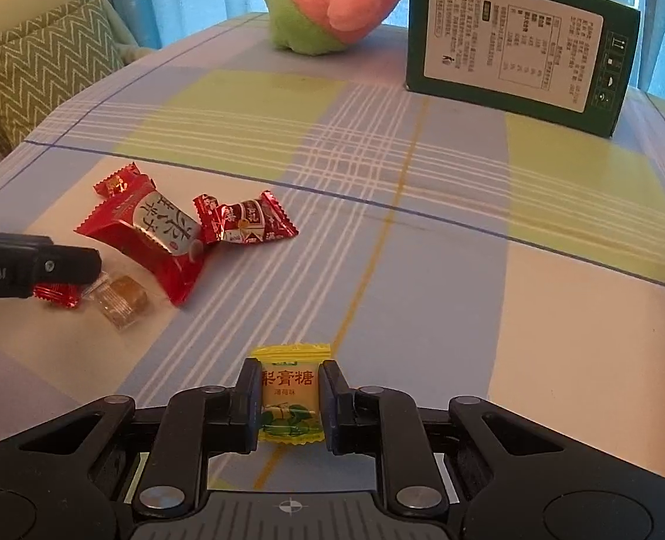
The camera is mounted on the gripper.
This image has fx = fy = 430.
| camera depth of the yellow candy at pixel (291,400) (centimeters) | 12.8 |
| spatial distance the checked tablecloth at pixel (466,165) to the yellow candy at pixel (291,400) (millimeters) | 227 |
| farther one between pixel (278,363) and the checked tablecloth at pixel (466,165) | checked tablecloth at pixel (466,165) |
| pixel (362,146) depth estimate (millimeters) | 307 |
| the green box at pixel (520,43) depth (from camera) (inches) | 12.3 |
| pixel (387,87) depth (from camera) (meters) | 0.384 |
